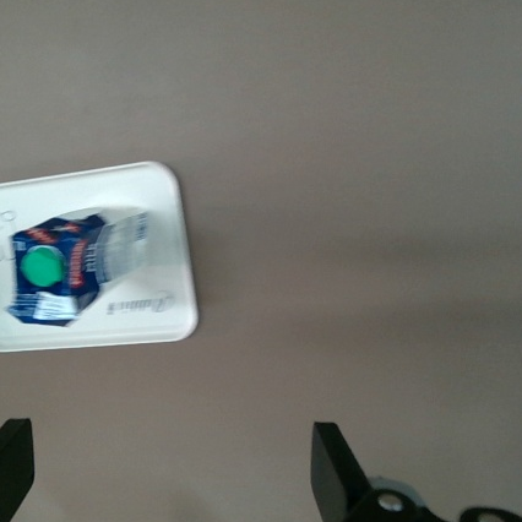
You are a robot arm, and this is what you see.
Query: In the wrist camera's image, what's the vertical gap between the green cap @ (43,262) and the gripper's pointing direction (cm)?
Result: 3.1 cm up
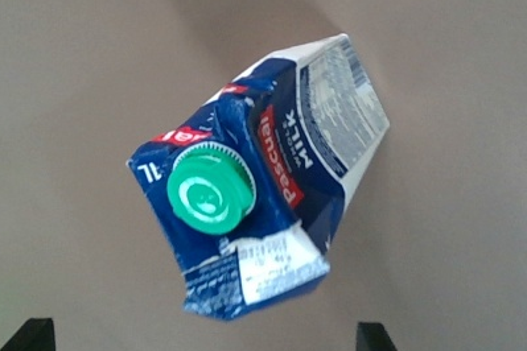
Query: In the wrist camera's image, what's the vertical gap between the green cap @ (210,189) and the gripper's pointing direction (cm)?
Result: 4.4 cm up
